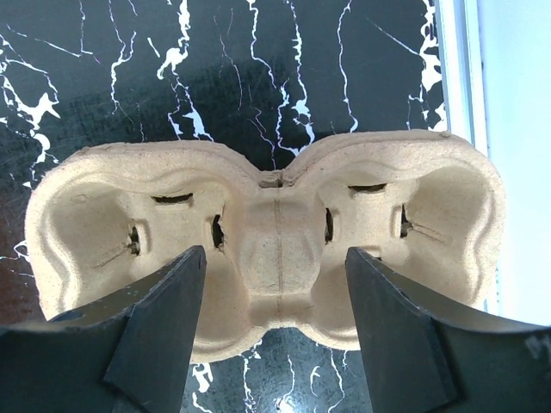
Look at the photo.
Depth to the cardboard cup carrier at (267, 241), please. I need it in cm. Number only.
15
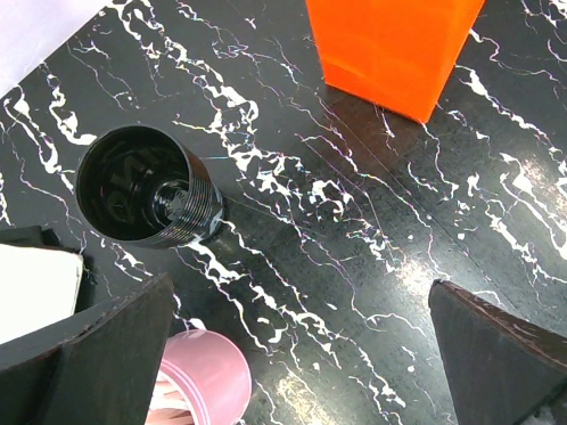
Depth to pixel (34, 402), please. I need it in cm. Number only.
7
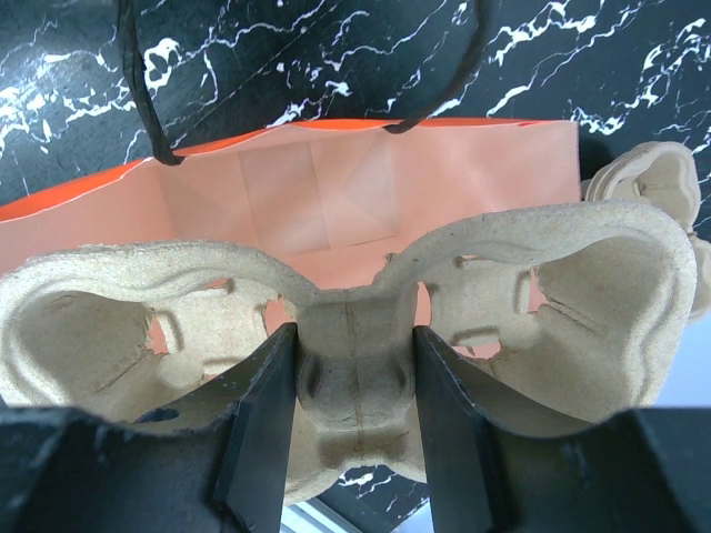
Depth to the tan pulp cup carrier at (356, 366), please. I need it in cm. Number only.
13
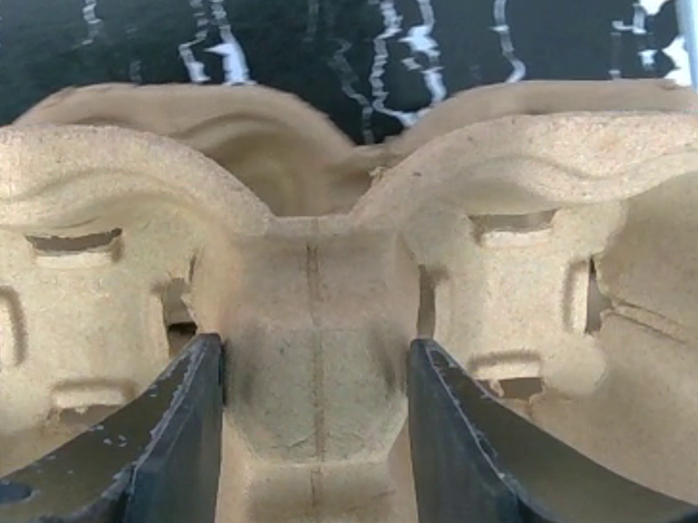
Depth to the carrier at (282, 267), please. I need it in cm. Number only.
14
